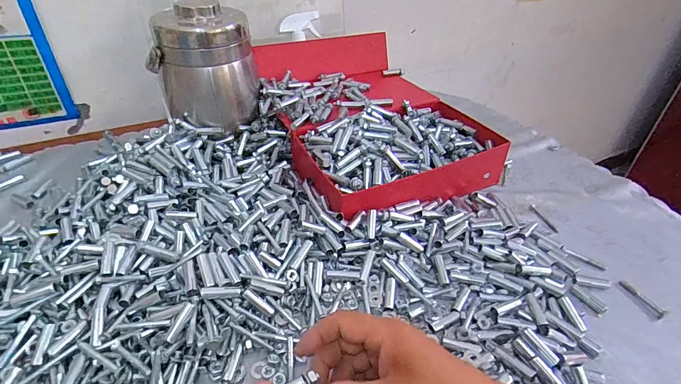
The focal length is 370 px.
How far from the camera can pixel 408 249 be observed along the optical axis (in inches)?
18.49

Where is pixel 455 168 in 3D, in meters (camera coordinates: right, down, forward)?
(0.178, -0.036, 0.567)

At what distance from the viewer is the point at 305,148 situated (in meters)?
0.55

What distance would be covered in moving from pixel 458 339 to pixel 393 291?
83 mm

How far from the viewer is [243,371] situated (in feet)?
1.19

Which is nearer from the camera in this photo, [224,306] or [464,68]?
[224,306]

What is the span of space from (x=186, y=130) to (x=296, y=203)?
239 millimetres

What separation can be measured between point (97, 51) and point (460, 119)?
663 millimetres

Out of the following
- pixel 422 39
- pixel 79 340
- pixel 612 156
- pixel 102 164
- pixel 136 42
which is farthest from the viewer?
pixel 612 156

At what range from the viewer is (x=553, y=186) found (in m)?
0.61

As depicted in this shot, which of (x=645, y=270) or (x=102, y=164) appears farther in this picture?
(x=102, y=164)

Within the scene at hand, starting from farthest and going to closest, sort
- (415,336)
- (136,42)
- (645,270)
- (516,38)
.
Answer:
(516,38), (136,42), (645,270), (415,336)

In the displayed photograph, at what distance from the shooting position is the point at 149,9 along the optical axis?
0.65m

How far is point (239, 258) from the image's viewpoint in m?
0.42

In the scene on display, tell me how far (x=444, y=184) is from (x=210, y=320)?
382 millimetres

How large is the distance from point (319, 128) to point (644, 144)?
1.75 metres

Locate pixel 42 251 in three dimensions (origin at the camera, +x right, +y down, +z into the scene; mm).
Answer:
(-354, 70, 436)

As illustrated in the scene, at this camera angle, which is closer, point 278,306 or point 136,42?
point 278,306

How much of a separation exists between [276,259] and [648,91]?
1.79 metres

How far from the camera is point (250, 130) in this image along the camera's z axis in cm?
63.0

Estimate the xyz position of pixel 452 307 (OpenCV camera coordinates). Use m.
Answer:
(0.128, 0.132, 0.420)

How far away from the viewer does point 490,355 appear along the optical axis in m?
0.37

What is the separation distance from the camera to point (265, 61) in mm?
728
